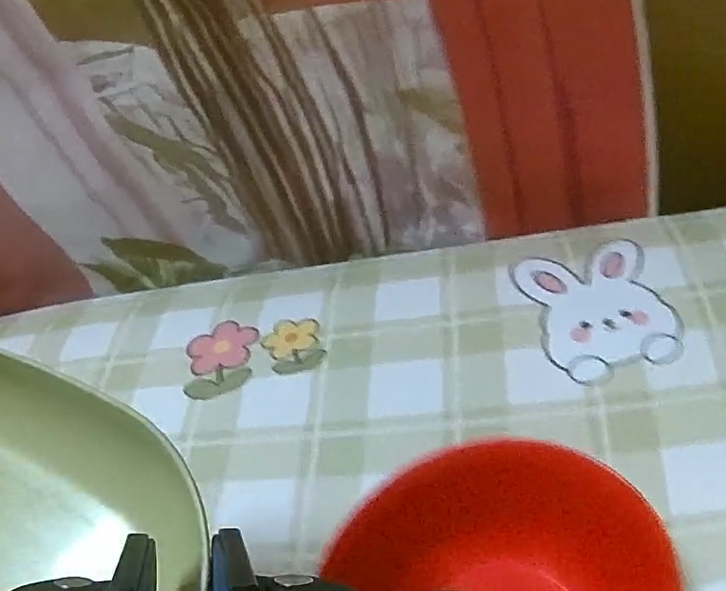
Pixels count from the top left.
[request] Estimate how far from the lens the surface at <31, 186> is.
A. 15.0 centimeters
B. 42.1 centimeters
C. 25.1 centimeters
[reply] B
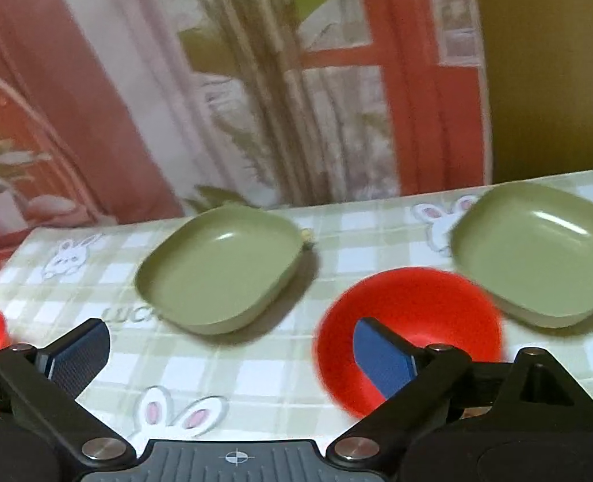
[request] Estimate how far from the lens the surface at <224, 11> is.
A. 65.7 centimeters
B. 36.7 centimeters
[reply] B
